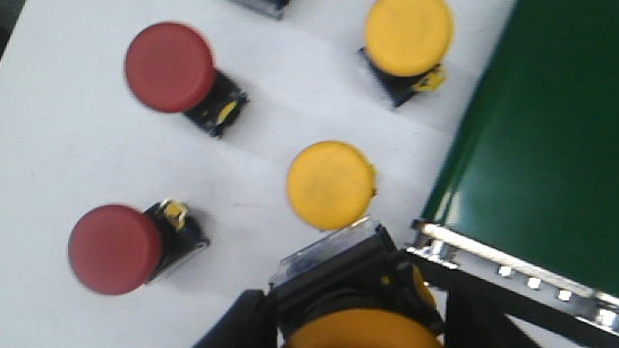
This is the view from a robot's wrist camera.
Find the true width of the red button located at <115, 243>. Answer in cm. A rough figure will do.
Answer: 4 cm, roughly.
